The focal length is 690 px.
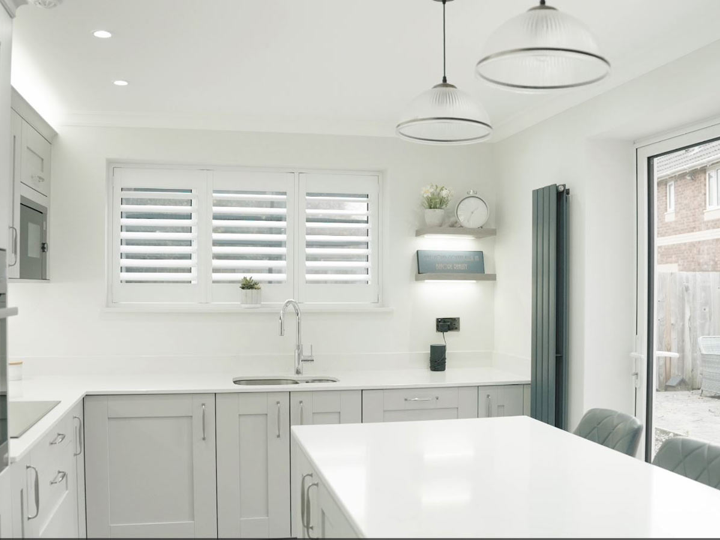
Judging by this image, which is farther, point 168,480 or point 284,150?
point 284,150

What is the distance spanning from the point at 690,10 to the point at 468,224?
2001mm

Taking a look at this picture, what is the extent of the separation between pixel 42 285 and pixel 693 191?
11.5 feet

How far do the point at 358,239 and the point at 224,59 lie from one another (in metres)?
1.60

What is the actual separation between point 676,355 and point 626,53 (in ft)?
4.69

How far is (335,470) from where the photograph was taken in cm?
190

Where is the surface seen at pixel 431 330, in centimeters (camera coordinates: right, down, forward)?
(46, 39, 440)

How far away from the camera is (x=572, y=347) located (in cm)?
353

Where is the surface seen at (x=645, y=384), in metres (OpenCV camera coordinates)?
(1.45, 0.58, 3.42)

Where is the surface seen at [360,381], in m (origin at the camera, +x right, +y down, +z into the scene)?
(0.01, 0.62, 3.83)

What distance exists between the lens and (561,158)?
364 centimetres

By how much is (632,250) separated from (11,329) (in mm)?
3428

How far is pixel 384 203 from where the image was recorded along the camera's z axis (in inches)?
174

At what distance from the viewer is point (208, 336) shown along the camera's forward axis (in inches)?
164

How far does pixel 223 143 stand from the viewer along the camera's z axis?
13.7ft

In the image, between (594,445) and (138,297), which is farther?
(138,297)

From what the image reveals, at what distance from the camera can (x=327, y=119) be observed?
165 inches

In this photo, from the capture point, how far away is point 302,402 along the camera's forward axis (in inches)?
143

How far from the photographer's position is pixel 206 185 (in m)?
4.26

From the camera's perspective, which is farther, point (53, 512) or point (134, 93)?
point (134, 93)

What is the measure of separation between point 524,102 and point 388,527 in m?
2.86

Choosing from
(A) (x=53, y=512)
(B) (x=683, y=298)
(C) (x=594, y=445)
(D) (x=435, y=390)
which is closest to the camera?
(A) (x=53, y=512)

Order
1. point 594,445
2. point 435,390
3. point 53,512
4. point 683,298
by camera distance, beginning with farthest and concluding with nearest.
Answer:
point 435,390 → point 683,298 → point 594,445 → point 53,512
